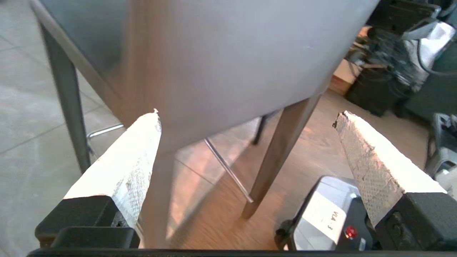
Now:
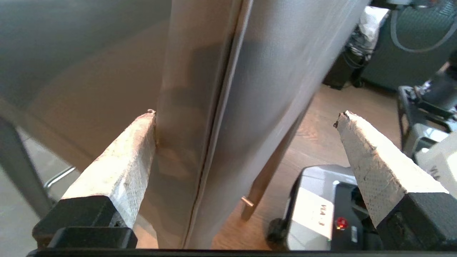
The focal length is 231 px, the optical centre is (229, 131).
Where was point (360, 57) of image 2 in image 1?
[407, 87]
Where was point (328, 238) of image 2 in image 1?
[334, 242]
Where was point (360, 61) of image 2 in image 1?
[406, 91]
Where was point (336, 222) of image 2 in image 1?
[346, 230]
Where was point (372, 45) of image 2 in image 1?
[423, 77]
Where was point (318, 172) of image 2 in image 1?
[336, 182]
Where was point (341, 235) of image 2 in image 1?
[348, 243]
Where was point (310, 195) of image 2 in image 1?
[324, 200]
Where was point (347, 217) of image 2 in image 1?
[358, 229]
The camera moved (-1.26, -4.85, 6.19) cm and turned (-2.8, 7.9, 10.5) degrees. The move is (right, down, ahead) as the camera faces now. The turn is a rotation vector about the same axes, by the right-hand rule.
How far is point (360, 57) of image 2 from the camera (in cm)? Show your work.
In image 1: (407, 87)
Lens distortion: small
Without the rotation = (407, 87) rotated by (2.8, -7.9, -10.5) degrees = (352, 53)
Parallax in x = 352 − 360 = -8 px, too small to triangulate
Depth by eye ≈ 129.2 cm
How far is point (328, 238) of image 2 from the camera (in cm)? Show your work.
In image 1: (334, 242)
Lens distortion: small
Without the rotation = (334, 242) rotated by (2.8, -7.9, -10.5) degrees = (312, 206)
Parallax in y = 206 − 238 = -32 px
Pixels from centre = 206 − 131 = 75 px
Depth = (focal length × move down − pixels from centre × move ahead) ÷ parallax = (231 × (-4.85) − 75 × 6.19) ÷ (-32) = (-1120.35 − 464.25) ÷ (-32) = -1584.6 ÷ (-32) = 49.5 cm
